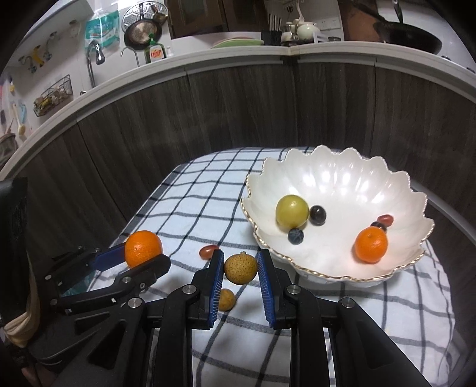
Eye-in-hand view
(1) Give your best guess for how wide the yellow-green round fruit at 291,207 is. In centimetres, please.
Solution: 4.6 cm
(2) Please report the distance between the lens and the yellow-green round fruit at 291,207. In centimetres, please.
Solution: 23.7 cm
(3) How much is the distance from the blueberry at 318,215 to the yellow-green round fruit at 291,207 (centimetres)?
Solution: 4.6 cm
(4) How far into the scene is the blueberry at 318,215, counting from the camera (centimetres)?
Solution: 24.6 cm
